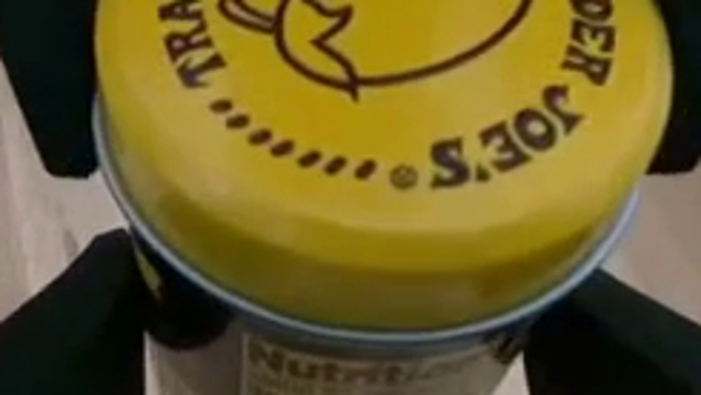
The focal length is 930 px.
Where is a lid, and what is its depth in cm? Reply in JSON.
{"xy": [384, 47], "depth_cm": 7.3}
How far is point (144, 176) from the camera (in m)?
0.073
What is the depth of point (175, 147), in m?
0.070
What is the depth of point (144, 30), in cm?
7.5
